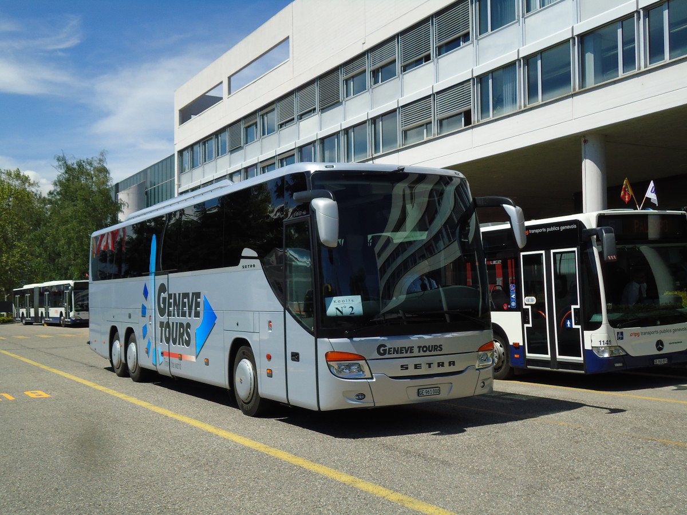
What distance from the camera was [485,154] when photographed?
2336 centimetres

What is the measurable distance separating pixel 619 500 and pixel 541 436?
240 cm

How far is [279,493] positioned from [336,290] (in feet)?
8.63

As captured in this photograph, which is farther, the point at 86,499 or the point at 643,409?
the point at 643,409

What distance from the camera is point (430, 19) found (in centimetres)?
2570

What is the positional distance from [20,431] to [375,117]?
2203cm

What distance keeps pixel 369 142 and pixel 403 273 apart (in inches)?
857

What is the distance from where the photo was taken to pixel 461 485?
18.7 ft

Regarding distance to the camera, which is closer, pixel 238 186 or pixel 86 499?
pixel 86 499

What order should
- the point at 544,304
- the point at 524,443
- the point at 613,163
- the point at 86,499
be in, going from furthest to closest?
the point at 613,163 → the point at 544,304 → the point at 524,443 → the point at 86,499

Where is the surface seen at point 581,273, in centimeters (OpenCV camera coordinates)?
(379, 25, 1160)

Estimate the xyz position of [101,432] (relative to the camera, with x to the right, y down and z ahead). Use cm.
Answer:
(-282, 205, 851)

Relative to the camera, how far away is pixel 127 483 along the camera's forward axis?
20.0ft

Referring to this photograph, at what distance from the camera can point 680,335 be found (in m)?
12.1

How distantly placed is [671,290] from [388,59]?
18.2m

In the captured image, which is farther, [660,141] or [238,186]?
[660,141]

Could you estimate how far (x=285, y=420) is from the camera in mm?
9133

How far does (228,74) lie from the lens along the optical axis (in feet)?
131

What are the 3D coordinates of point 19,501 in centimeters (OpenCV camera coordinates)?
(-251, 189, 565)

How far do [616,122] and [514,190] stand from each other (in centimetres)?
1108

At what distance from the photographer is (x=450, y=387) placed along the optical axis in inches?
324

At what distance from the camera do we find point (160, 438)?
806cm

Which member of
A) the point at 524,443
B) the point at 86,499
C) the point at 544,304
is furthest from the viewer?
the point at 544,304
